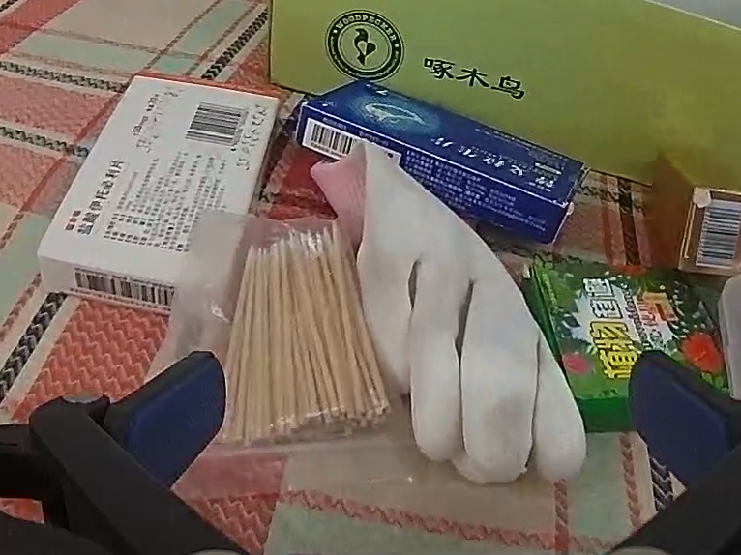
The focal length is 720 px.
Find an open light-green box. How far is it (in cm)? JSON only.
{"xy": [562, 73], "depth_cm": 30.6}
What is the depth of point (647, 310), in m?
0.24
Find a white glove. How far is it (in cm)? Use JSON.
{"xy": [475, 334], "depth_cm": 20.6}
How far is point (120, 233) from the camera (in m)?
0.22
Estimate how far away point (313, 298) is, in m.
0.23
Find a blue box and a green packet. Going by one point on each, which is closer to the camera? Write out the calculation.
Blue box: pixel (446, 160), depth ≈ 26.9 cm
Green packet: pixel (630, 334), depth ≈ 22.8 cm
Depths: 22.8 < 26.9
Answer: green packet
